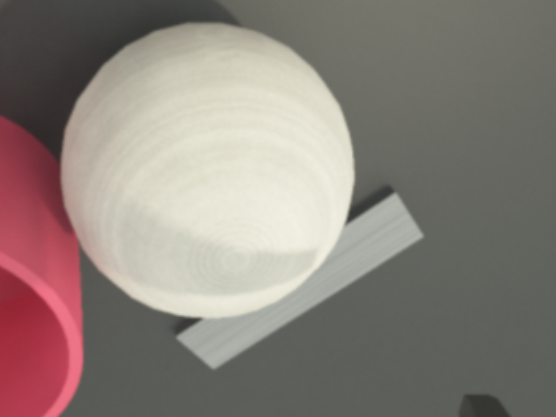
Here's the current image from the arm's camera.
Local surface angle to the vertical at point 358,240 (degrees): 90
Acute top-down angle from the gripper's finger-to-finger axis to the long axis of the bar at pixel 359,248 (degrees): 35
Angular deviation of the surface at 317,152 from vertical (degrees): 41
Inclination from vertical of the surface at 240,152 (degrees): 53
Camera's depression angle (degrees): 54
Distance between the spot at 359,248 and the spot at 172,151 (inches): 4.3
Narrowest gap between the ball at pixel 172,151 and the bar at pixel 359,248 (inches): 1.3
